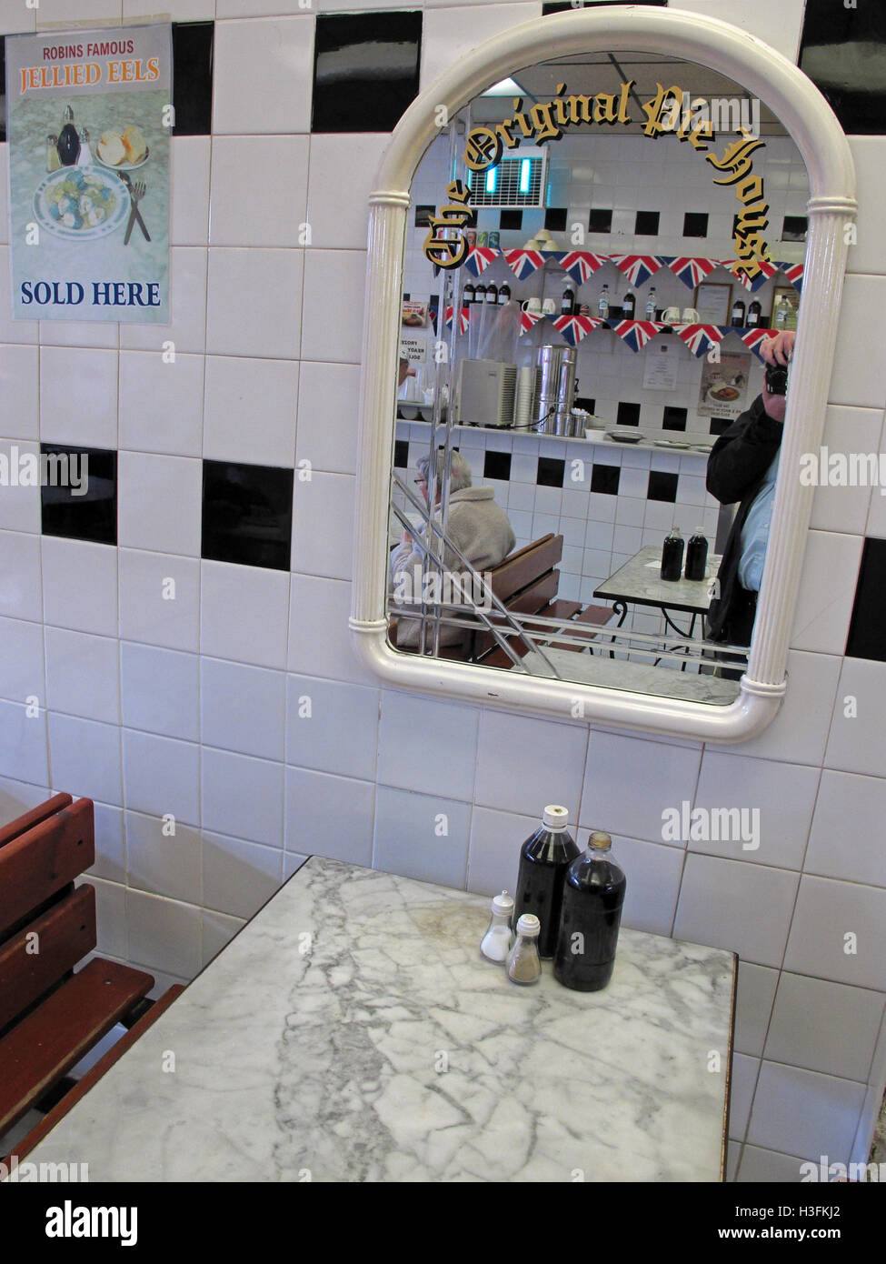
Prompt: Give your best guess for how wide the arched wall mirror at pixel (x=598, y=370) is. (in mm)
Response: 669 mm

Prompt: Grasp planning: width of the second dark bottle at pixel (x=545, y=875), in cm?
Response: 6.6 cm

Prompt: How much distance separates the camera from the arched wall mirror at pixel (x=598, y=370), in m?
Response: 2.040 m

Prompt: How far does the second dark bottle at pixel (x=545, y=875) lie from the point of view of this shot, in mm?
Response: 1992 mm

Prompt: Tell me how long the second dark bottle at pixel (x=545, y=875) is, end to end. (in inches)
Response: 8.4 in

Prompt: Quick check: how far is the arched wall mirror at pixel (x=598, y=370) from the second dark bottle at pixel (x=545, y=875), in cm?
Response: 72.7 cm

